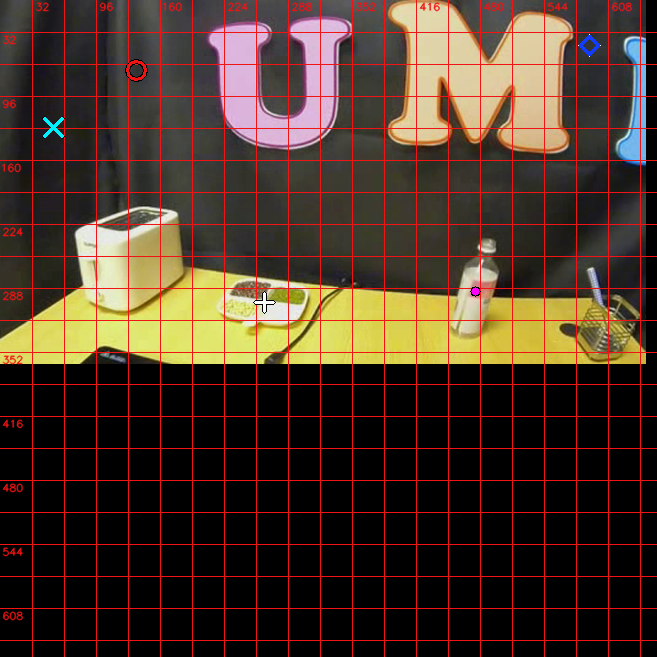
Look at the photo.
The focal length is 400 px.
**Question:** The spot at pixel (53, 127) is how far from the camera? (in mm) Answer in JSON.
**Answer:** {"answer_mm": 698}

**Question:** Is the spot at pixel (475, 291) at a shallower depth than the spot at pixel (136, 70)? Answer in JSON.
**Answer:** {"answer": true}

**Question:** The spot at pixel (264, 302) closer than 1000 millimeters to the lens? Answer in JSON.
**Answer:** {"answer": true}

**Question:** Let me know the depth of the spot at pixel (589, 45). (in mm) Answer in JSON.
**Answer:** {"answer_mm": 585}

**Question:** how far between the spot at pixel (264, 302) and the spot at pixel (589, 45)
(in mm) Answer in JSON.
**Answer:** {"answer_mm": 834}

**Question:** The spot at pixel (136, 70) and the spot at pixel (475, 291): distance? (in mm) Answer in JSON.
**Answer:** {"answer_mm": 882}

